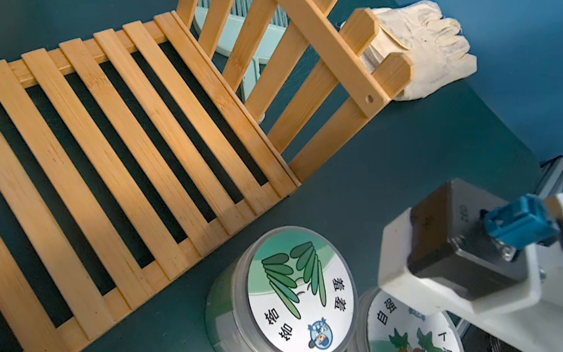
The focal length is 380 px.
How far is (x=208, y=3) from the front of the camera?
413mm

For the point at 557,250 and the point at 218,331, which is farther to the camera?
the point at 218,331

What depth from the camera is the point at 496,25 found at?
57.7 cm

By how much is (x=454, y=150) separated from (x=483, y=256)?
1.312 ft

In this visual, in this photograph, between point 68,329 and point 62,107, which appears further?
point 62,107

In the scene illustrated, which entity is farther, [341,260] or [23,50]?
[23,50]

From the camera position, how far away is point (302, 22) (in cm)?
27.1

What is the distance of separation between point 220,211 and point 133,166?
79mm

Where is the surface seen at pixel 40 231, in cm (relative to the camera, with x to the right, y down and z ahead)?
(-16.1, 3.5, 24.2)

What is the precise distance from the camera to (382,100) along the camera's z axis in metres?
0.256

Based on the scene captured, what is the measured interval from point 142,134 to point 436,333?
0.838ft

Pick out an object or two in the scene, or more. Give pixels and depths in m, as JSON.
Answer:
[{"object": "leaf-lid jar", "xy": [298, 304], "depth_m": 0.233}]

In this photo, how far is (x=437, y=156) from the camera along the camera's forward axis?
0.484m

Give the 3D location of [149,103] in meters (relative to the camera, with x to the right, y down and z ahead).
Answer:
(-0.115, -0.058, 0.320)

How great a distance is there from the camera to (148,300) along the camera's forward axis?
0.268 m

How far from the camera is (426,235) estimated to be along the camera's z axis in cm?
14.9

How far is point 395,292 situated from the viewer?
16.7 centimetres

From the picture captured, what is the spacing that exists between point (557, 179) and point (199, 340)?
54.1cm
